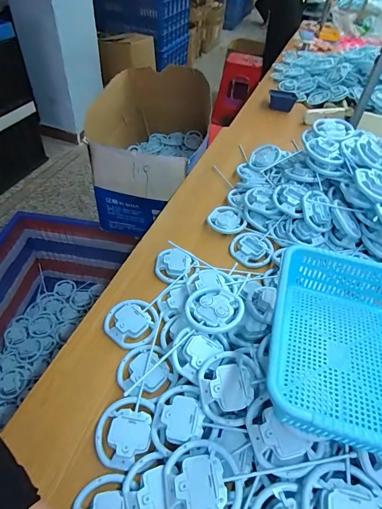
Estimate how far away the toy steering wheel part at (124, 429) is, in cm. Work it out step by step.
Opposite edges: (124, 397), (124, 471)
Actual size ≈ 11.3 cm
Size in the image = 471 − 397 = 74 px
Focal length ≈ 320 px
Depth = focal length × actual size / size in the image = 320 × 11.3 / 74 = 48.9 cm
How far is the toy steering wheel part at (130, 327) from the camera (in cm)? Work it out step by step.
Opposite edges: (102, 325), (156, 324)
Actual size ≈ 10.6 cm
Size in the image = √((156 − 102)² + (325 − 324)²) = 54 px
Depth = focal length × actual size / size in the image = 320 × 10.6 / 54 = 62.8 cm
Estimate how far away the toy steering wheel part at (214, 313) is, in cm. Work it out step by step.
Opposite edges: (184, 310), (244, 310)
Actual size ≈ 11.0 cm
Size in the image = 244 − 184 = 60 px
Depth = focal length × actual size / size in the image = 320 × 11.0 / 60 = 58.7 cm
